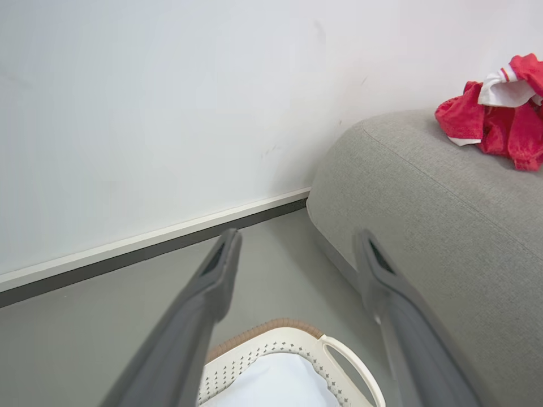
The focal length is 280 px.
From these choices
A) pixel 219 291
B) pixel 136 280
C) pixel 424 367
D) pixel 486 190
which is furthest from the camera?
pixel 136 280

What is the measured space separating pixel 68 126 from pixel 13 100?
0.199 feet

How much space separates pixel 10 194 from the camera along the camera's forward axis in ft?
1.268

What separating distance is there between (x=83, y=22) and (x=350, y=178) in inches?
16.58

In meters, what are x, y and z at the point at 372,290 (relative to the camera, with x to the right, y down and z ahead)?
(0.031, 0.027, 0.082)

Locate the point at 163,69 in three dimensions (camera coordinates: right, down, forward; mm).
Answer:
(-149, -185, 394)

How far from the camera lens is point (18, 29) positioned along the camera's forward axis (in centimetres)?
29.4

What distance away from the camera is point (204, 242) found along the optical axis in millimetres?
652

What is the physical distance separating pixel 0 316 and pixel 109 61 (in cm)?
46.2

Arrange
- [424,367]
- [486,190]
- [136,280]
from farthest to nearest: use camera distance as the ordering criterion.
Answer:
[136,280] > [486,190] > [424,367]

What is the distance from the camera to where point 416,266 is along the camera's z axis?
0.404 m

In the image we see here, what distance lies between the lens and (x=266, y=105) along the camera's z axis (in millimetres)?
523

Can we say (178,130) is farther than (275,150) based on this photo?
No

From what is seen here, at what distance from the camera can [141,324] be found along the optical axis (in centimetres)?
49.5

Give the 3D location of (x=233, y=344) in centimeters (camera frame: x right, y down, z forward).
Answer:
(-4.7, 17.8, 34.2)

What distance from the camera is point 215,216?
62.9 centimetres

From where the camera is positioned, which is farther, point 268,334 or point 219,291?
point 268,334

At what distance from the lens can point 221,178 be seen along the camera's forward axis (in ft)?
1.893

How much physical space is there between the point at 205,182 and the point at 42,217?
260 millimetres

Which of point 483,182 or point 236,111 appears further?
point 236,111

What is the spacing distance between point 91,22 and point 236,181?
0.346 metres

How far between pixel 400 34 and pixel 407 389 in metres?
0.713

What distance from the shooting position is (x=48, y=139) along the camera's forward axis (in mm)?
374
